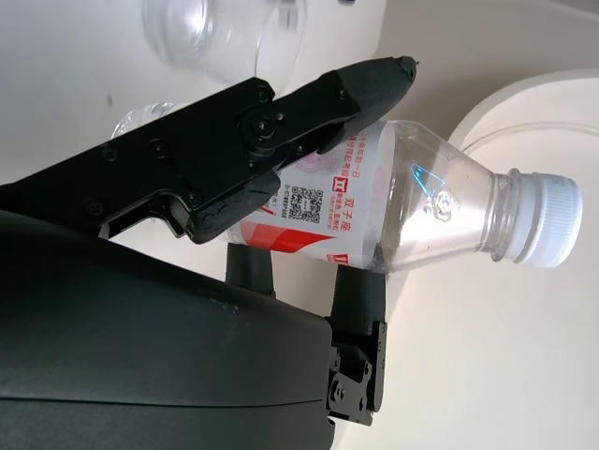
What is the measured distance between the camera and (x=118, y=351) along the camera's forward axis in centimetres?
5.4

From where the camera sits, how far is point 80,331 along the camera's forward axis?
51mm

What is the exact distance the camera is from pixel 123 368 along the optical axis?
5.5cm

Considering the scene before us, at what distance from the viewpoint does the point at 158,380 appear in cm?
5.9

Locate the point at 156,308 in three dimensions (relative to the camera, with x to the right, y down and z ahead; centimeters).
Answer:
(-2.4, 1.3, 6.0)

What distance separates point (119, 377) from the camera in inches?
2.14

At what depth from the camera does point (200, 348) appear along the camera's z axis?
0.215 feet

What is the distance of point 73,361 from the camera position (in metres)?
0.050

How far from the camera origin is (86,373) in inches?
2.01

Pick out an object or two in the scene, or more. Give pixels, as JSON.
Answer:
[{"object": "clear bottle", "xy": [421, 210]}]
